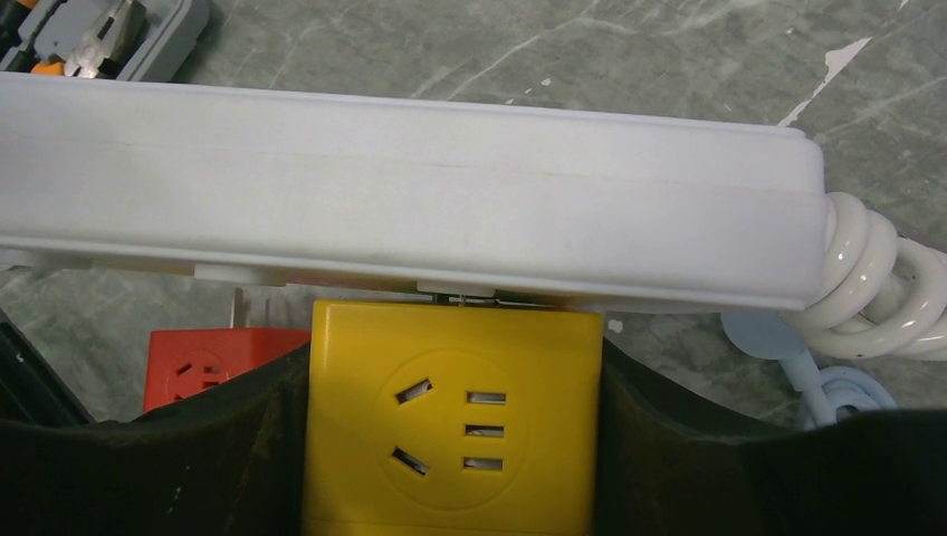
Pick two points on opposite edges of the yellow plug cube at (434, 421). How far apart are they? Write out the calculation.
Physical size ≈ 5.7 cm
Edge pixels: (308, 416), (596, 429)
Size in the image = √((596 - 308)² + (429 - 416)²) = 288 px
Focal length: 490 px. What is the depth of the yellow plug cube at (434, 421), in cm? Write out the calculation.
Distance = focal length × physical size / size in the image = 490 × 5.7 / 288 = 9.7 cm
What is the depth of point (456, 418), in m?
0.096
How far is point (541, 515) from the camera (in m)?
0.095
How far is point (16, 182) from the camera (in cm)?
8.6
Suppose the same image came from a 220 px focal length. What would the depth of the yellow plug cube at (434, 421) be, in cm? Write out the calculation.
Distance = focal length × physical size / size in the image = 220 × 5.7 / 288 = 4.4 cm
